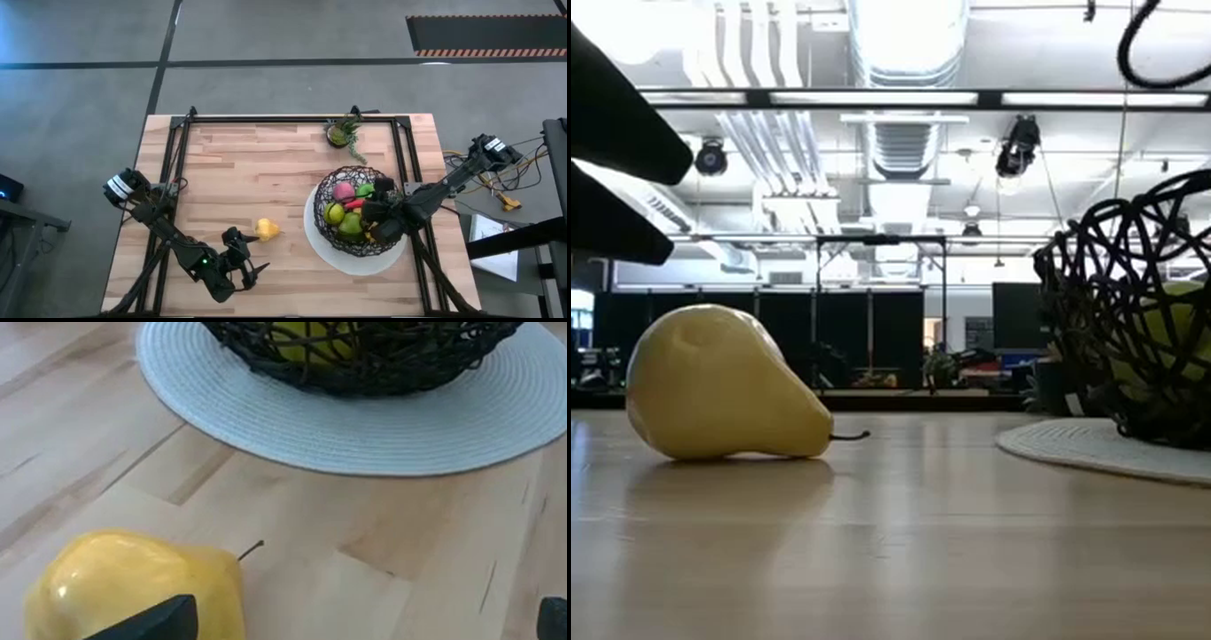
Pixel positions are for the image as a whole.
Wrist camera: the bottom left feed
Find the left/right offset of the smooth yellow pear @ (122,581) relative to the tips of the gripper.
left by 0.08m
0.017m forward along the gripper axis — would that still leave it short of the smooth yellow pear @ (122,581)? Reply YES or NO.
YES
